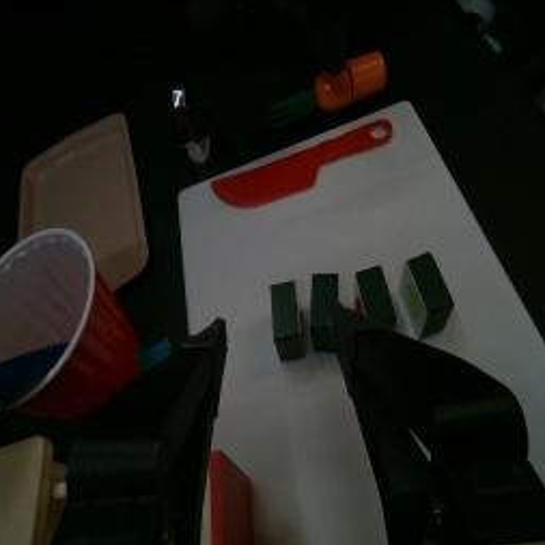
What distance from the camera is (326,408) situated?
0.23m

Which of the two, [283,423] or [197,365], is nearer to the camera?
[197,365]

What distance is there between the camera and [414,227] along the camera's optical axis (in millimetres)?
263

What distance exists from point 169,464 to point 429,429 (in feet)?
0.21

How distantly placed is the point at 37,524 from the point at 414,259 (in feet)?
0.76

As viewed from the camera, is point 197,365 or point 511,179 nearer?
point 197,365

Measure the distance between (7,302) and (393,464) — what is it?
0.24m

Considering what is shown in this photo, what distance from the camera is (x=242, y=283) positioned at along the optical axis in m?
0.28

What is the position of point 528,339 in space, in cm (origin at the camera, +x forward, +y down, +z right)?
(21.7, 3.3, 17.0)

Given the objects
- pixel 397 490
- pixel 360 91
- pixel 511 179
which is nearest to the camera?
pixel 397 490

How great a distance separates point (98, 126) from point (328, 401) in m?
0.34

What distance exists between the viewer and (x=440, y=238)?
10.05 inches

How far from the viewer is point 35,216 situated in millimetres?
354

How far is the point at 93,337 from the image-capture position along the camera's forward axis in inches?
7.47

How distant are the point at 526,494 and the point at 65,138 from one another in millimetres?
456

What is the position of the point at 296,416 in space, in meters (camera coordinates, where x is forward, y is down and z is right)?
(0.228, 0.075, 0.016)

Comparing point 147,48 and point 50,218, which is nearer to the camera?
point 50,218

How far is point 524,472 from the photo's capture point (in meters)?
0.07

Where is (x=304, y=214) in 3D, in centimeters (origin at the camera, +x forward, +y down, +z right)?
(28.8, -3.8, 2.8)

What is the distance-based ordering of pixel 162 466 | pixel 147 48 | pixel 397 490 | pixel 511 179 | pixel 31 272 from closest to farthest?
1. pixel 162 466
2. pixel 397 490
3. pixel 31 272
4. pixel 511 179
5. pixel 147 48

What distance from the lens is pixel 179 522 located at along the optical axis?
0.327ft

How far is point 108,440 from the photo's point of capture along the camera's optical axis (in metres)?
0.07

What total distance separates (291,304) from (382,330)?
111mm
